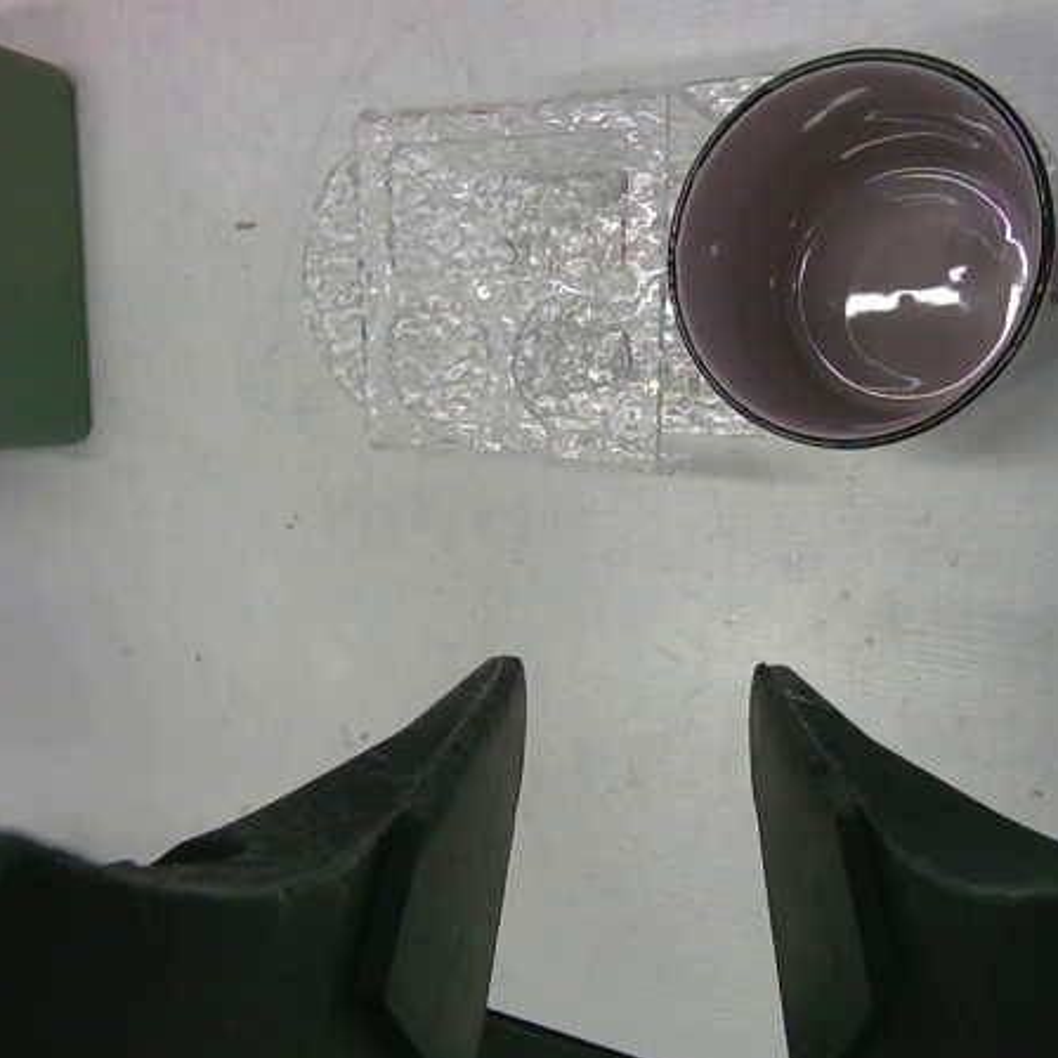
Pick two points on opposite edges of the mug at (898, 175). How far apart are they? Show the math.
Real size ~ 8.0 cm
Edges: (837, 54), (1000, 374)
Size in pixels = sqrt((1000 - 837)**2 + (374 - 54)**2) = 359 px
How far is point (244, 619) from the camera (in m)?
0.442
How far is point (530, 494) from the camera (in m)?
0.364
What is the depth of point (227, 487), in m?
0.433
